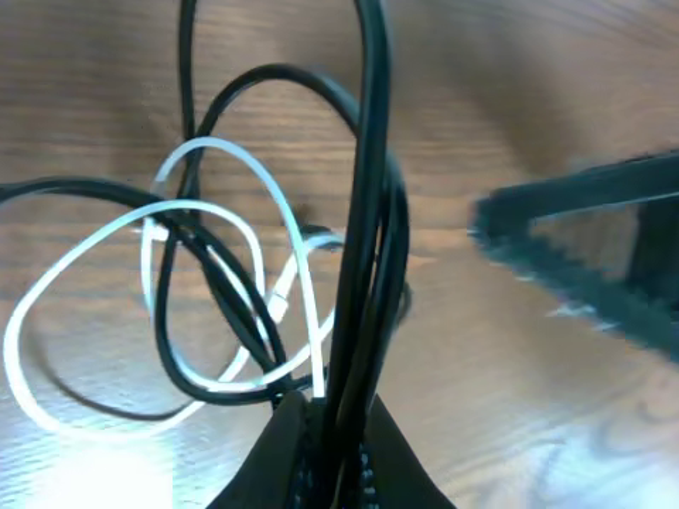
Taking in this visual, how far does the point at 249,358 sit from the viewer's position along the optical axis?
0.869ft

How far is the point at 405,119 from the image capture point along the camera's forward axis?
33.2 centimetres

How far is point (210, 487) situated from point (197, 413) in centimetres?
4.2

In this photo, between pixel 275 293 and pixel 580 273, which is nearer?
pixel 580 273

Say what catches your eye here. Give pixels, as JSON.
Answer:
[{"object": "white cable", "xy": [14, 341]}, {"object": "black cable", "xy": [371, 168]}]

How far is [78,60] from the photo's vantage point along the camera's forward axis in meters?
0.227

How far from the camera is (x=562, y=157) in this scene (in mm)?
423

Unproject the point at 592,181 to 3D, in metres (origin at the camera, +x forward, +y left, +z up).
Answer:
(0.118, -0.065, 0.019)

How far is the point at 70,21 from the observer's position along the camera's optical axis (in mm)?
226

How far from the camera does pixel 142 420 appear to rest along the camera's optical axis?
0.235 m

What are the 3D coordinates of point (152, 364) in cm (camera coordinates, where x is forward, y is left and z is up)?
(23.8, 9.8, -5.7)

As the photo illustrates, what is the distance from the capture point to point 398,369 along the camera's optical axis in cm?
31.8

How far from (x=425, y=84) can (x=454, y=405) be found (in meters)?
0.240

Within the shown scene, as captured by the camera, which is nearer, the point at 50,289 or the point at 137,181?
the point at 50,289

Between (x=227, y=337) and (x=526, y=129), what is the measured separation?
308 millimetres

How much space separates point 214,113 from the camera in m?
0.258

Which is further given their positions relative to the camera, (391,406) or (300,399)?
(391,406)

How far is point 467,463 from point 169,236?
0.893 feet
